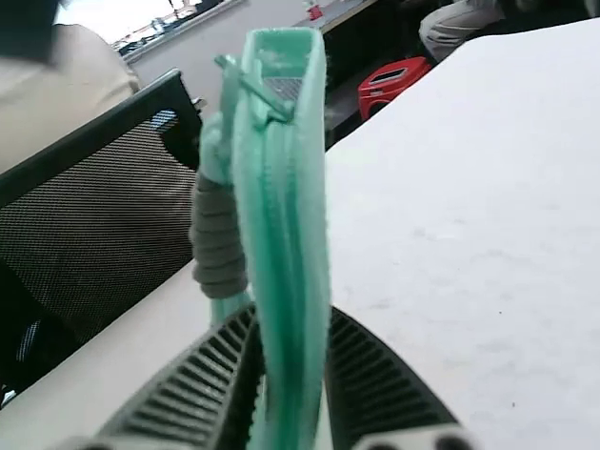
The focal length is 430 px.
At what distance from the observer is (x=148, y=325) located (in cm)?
42.2

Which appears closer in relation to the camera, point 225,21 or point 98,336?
point 98,336

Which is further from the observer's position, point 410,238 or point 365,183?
point 365,183

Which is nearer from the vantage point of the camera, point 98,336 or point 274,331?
point 274,331

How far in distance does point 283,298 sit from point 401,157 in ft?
1.317

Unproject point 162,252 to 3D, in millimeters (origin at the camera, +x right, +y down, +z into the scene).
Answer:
(-216, 43, 679)

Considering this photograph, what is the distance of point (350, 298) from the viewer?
32.5 centimetres

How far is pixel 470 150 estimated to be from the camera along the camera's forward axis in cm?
41.9

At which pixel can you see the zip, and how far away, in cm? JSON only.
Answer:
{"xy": [285, 187], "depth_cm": 9.1}

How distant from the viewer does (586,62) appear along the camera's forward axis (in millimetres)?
451

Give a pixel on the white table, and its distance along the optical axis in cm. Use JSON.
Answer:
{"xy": [492, 215], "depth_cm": 32.8}

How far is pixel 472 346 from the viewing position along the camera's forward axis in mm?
246

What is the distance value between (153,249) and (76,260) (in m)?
0.107

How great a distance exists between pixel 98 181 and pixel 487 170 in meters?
0.473

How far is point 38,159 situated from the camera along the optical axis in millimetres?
499

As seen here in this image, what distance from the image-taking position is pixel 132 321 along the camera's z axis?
0.440m

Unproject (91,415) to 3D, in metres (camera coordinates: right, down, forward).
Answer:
(-0.167, 0.152, 0.347)

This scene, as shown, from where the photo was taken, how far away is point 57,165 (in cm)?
52.1

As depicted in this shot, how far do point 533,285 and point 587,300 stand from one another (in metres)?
0.030
